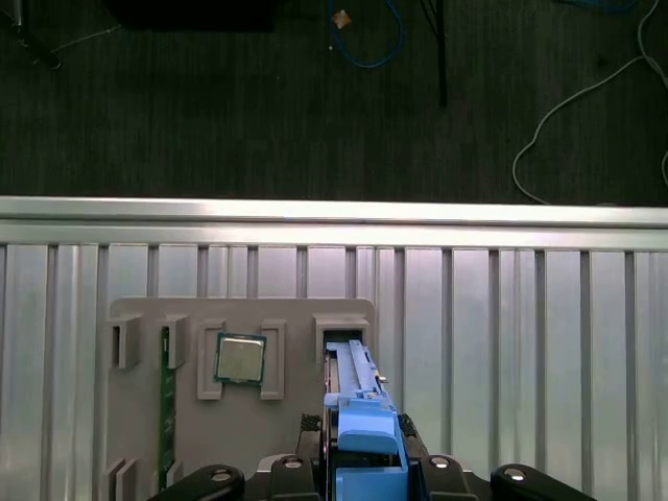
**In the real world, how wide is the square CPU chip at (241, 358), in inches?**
approx. 1.4 inches

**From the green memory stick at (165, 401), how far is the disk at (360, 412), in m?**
approx. 0.216 meters

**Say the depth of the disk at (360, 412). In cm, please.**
approx. 13.5 centimeters

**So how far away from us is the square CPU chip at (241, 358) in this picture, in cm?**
approx. 30.9 centimeters

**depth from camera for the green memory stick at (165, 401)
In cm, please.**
approx. 29.8 centimeters

